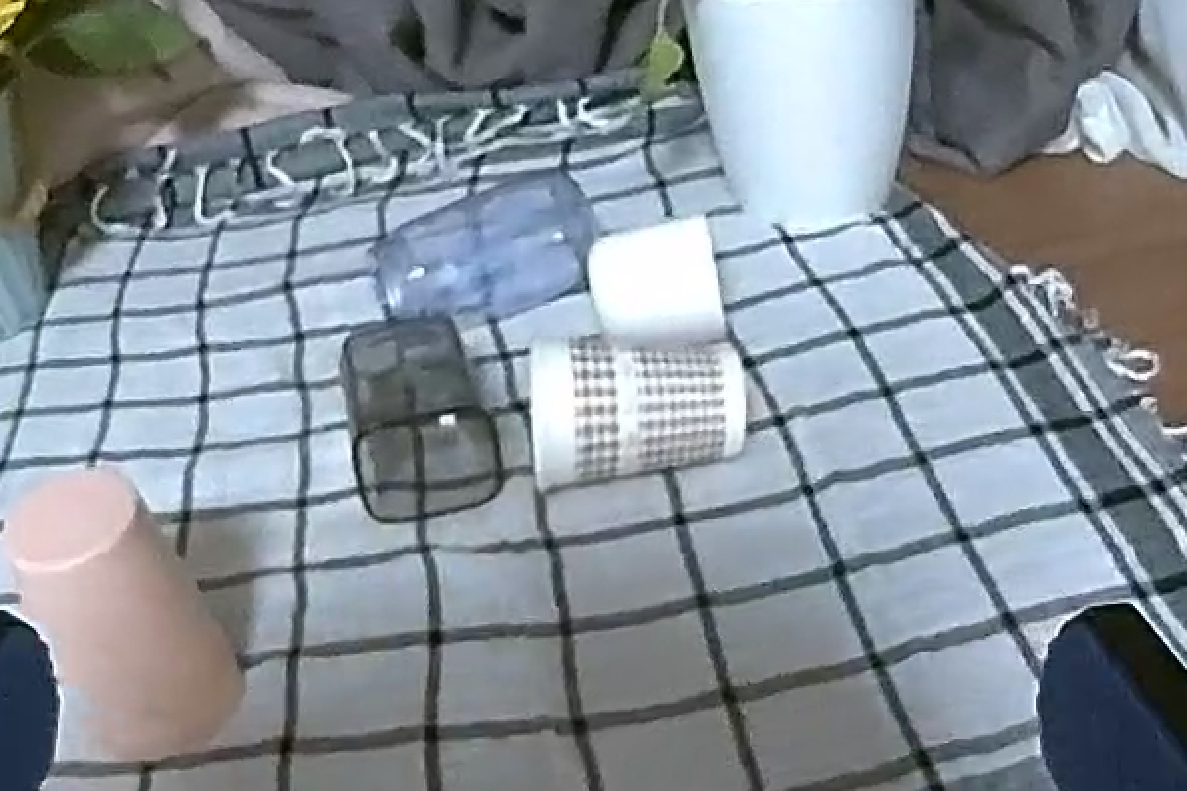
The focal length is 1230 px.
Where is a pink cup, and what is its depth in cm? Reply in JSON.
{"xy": [124, 621], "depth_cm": 41.6}
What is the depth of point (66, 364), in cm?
71.4
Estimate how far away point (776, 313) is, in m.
0.65
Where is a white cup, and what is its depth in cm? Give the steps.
Position in the image: (653, 279)
Endpoints: (591, 296), (719, 276)
Size in pixels = √((719 - 591)² + (296 - 276)²) = 130 px
Actual size ≈ 6.5 cm
Depth = focal length · actual size / size in pixels = 1230 · 6.5 / 130 = 61.5 cm
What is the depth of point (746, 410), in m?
0.59
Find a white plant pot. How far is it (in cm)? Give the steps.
Position in the image: (808, 82)
Endpoints: (709, 114), (911, 93)
Size in pixels = √((911 - 709)² + (114 - 93)²) = 203 px
Actual size ≈ 12.1 cm
Depth = focal length · actual size / size in pixels = 1230 · 12.1 / 203 = 73.3 cm
